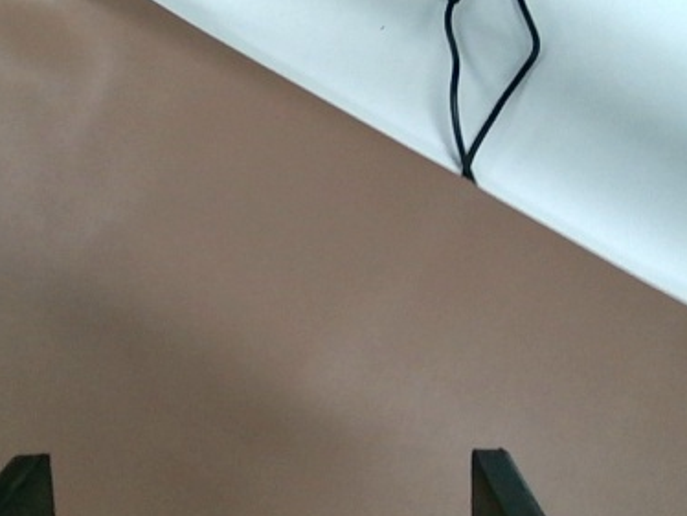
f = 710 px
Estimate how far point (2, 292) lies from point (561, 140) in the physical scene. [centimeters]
A string stretched from point (561, 140) to point (2, 292) would measure 49 centimeters.
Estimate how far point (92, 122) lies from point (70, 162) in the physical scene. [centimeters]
A string stretched from point (70, 162) to point (92, 122) would measure 4 centimeters.
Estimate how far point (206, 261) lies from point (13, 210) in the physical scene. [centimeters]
A string stretched from point (13, 210) to point (206, 261) would measure 18 centimeters.
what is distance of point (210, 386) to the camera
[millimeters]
Point (210, 386) lies at roughly 565 millimeters from the camera.
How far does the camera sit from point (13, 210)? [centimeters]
The depth of point (13, 210) is 60 centimeters.
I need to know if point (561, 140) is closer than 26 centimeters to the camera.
no
